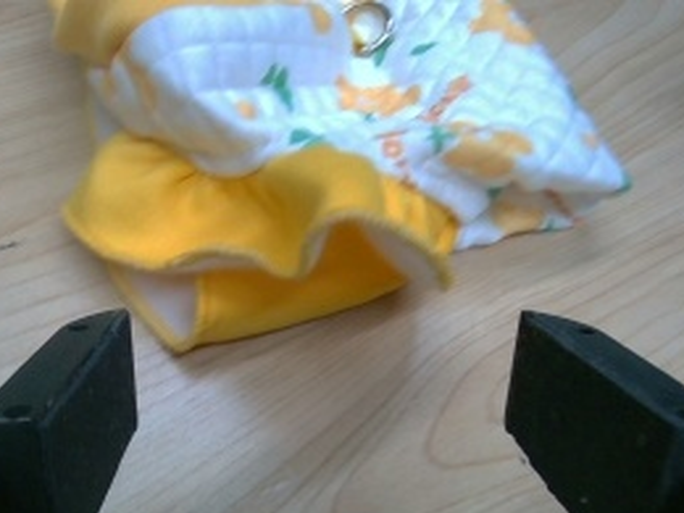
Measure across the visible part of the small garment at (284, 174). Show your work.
Physical span ≈ 15.3 cm
Endpoints: (88, 174), (624, 174)
Span in the image = 624 - 88 = 536 px
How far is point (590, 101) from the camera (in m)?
0.228
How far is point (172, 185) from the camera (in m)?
0.147
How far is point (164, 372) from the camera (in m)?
0.140
